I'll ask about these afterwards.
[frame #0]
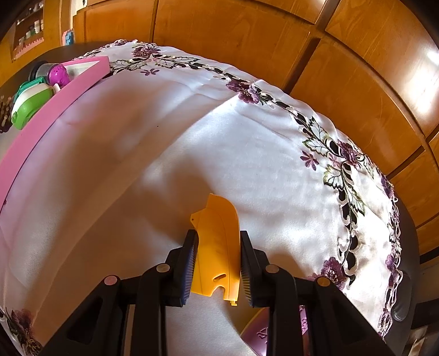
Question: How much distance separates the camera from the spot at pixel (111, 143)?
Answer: approx. 0.136 m

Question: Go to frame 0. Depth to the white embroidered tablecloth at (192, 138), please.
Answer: approx. 0.163 m

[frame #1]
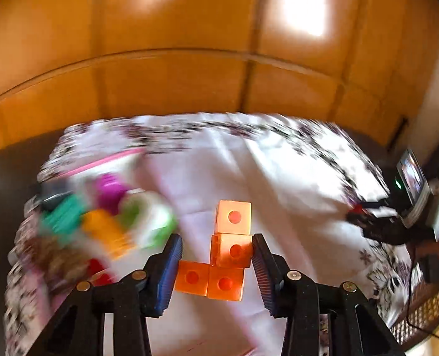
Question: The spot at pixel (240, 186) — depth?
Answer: approx. 0.296 m

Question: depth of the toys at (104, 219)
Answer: approx. 0.186 m

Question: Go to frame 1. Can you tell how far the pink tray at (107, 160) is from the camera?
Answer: approx. 0.260 m

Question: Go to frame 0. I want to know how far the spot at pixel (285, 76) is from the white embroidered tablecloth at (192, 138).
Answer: approx. 0.296 m

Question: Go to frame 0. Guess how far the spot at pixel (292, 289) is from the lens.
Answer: approx. 0.059 m

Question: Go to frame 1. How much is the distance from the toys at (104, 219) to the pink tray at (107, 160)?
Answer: approx. 0.113 m

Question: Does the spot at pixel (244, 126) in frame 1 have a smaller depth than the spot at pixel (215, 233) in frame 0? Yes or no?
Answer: no

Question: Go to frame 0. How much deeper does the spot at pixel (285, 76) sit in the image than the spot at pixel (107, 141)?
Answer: approx. 0.182 m

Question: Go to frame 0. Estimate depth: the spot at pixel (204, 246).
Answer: approx. 0.096 m

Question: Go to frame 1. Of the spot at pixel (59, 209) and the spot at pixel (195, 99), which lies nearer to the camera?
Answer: the spot at pixel (59, 209)

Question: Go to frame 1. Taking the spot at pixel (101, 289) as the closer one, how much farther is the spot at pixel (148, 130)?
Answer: approx. 0.314 m

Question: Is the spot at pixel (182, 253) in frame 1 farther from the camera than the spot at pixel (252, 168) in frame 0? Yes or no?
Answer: yes

